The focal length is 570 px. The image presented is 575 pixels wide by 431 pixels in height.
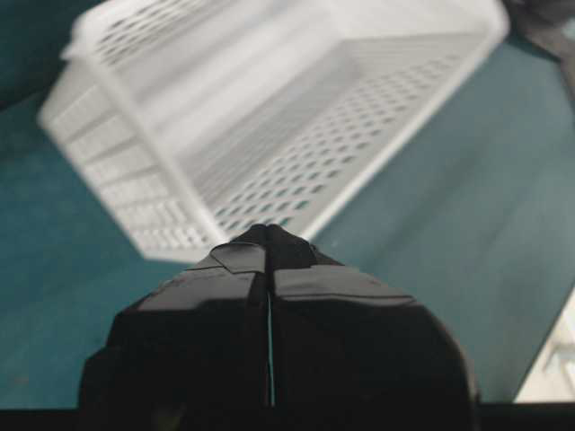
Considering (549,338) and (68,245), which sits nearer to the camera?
(68,245)

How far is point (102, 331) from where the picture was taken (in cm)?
34.5

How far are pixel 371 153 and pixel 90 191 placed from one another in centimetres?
17.3

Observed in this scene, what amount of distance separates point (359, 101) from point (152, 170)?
22.7cm

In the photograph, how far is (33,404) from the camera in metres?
0.317

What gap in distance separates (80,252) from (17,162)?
0.207 feet

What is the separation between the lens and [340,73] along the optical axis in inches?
19.25

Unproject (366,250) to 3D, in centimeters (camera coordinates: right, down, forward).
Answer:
(7.2, 3.2, 46.1)

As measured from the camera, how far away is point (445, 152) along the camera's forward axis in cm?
53.0

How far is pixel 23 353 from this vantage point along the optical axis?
317mm

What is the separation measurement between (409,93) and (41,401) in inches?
12.09

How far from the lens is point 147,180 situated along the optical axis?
0.280m

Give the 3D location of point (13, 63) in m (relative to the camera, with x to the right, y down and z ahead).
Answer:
(-0.154, -0.086, 0.331)

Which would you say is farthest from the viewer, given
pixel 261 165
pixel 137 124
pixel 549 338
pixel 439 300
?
pixel 549 338

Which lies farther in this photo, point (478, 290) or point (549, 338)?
point (549, 338)

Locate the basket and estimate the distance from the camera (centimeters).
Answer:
(270, 100), 44.2 centimeters

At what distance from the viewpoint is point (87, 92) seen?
263 millimetres

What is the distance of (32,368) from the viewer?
0.319 metres
